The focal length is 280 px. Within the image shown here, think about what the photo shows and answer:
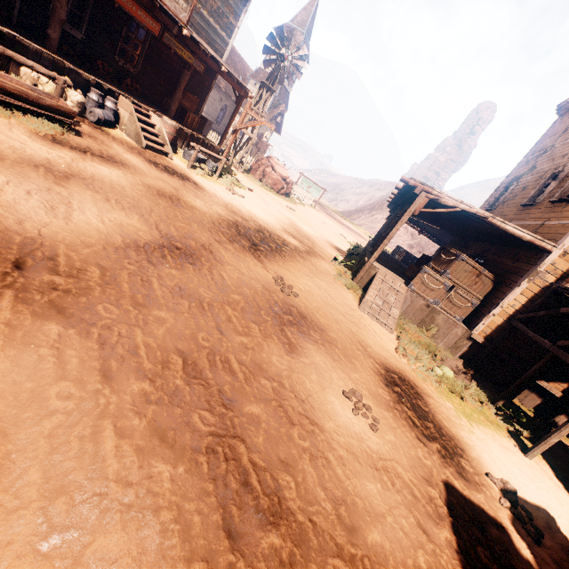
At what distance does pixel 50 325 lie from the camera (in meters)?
2.25

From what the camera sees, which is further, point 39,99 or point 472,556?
point 39,99

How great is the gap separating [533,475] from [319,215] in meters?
24.4

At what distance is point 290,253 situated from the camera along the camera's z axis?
854 cm

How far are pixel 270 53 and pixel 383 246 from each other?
14.9m

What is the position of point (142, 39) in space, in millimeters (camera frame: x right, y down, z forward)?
(-5265, -9094, 10562)

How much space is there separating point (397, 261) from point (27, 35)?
1857 centimetres

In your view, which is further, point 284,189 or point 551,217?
point 284,189

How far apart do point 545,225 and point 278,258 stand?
880 cm

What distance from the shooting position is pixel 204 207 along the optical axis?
24.6 ft

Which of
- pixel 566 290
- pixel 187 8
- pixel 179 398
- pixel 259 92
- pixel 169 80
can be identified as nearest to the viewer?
pixel 179 398

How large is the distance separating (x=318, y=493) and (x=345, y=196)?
7204 cm

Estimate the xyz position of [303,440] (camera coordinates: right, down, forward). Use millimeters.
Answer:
(183, 1492, 2721)

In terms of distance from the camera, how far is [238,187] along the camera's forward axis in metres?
13.6

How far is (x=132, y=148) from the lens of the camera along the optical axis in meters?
8.45

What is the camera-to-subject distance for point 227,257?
5449mm

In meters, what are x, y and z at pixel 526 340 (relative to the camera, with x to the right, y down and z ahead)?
(7.25, 1.66, 8.52)

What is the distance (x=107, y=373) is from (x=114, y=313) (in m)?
0.74

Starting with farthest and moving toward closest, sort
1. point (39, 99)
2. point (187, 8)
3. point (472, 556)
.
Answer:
point (187, 8) → point (39, 99) → point (472, 556)

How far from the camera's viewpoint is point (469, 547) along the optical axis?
280cm

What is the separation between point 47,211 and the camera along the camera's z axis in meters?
3.47

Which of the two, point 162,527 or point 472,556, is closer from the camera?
point 162,527

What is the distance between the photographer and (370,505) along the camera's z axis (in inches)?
100
